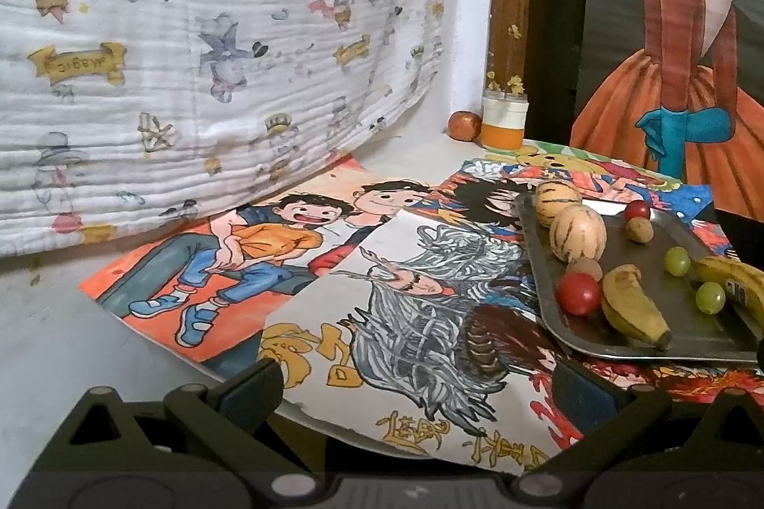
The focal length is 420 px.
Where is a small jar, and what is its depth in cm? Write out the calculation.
Location: (503, 108)
Endpoints: (482, 120), (525, 124)
Size in the image = √((525 − 482)² + (124 − 120)²) = 43 px
Real size ≈ 7.7 cm
Distance = focal length × real size / size in the image = 420 × 7.7 / 43 = 75.2 cm
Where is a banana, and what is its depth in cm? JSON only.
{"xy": [629, 311], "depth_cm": 22.9}
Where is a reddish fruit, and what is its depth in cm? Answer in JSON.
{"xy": [579, 293], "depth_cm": 26.5}
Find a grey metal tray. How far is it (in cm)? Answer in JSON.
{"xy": [727, 337], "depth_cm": 25.0}
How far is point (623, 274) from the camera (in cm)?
27.1
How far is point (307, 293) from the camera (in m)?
0.265
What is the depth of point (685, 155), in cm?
86.4
